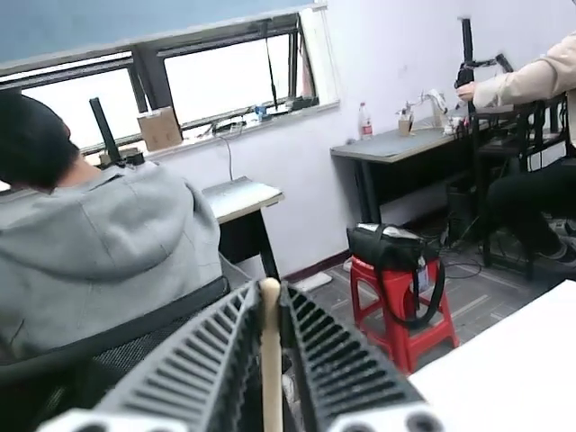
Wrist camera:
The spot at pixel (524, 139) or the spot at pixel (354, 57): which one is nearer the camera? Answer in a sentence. The spot at pixel (524, 139) is nearer the lens.
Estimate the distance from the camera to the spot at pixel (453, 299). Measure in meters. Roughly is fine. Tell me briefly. 1.9 m or so.
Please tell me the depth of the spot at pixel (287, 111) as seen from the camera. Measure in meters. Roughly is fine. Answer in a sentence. The spot at pixel (287, 111) sits about 2.5 m away.
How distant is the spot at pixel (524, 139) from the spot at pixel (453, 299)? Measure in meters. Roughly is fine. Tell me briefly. roughly 0.8 m
